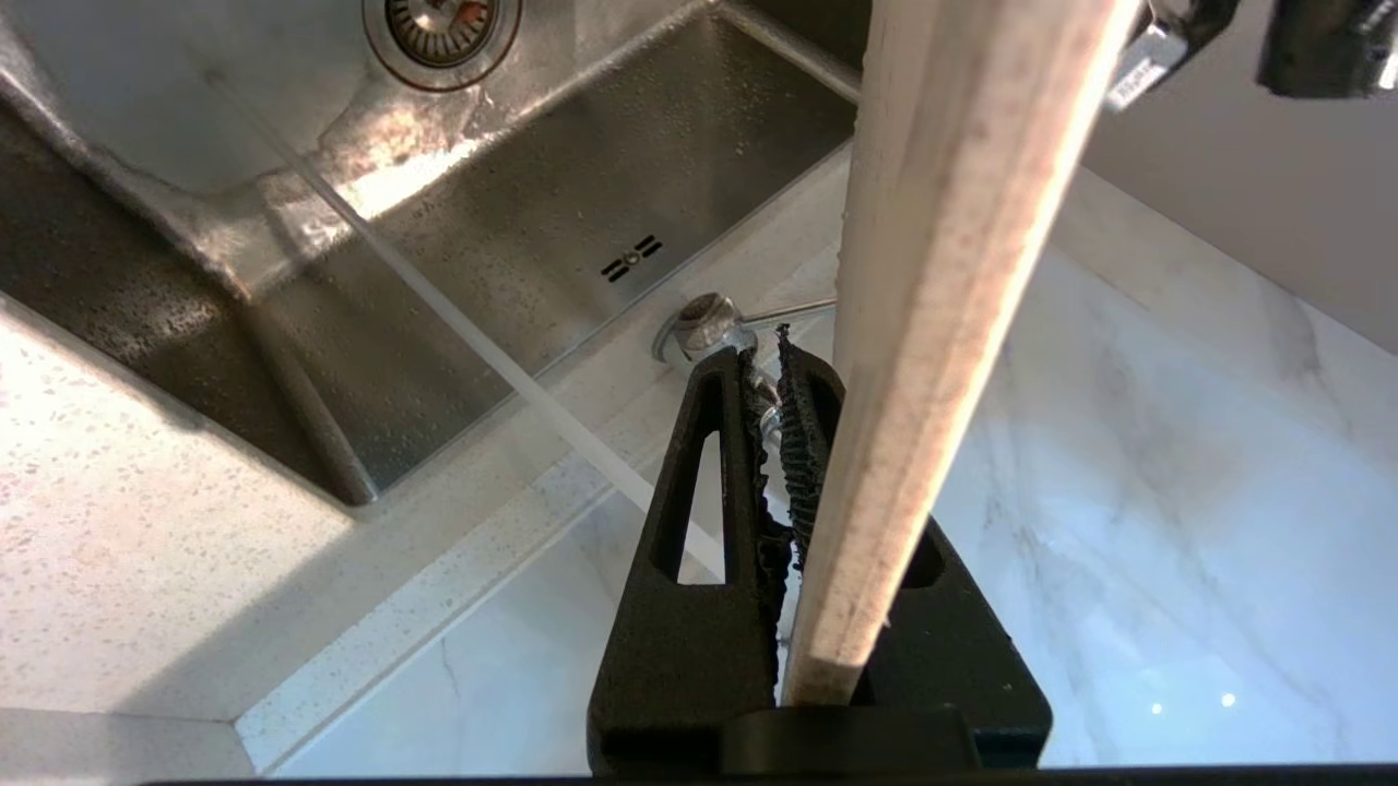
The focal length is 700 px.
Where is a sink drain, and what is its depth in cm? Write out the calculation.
Position in the image: (439, 39)
Edges: (371, 45), (509, 45)
Size in pixels = 509 - 371 = 138 px
Actual size ~ 9.9 cm
Depth = focal length * actual size / size in pixels = 700 * 9.9 / 138 = 50.2 cm
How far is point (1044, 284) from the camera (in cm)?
62.2
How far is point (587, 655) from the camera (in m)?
0.493
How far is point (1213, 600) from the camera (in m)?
0.486
